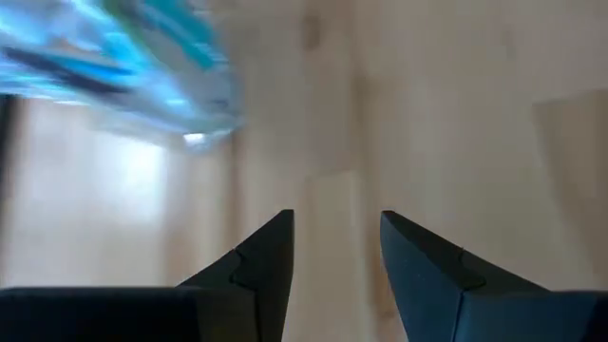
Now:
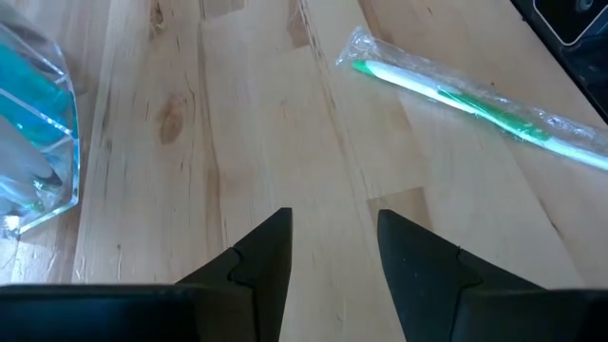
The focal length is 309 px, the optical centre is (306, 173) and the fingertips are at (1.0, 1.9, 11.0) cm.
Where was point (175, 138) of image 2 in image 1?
[320, 42]
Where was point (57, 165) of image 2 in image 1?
[223, 88]
